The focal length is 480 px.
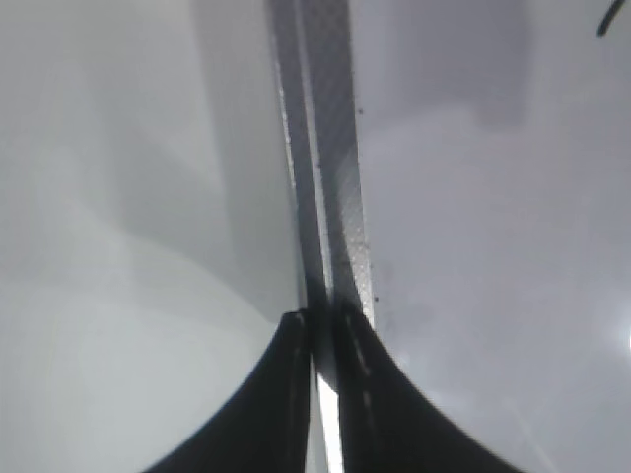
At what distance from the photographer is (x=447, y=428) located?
0.073 meters

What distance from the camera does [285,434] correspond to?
0.229ft

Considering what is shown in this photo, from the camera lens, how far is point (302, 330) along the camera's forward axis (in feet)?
0.341

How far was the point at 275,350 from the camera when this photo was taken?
3.80 inches

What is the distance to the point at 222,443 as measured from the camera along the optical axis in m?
0.067

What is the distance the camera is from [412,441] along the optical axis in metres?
0.068
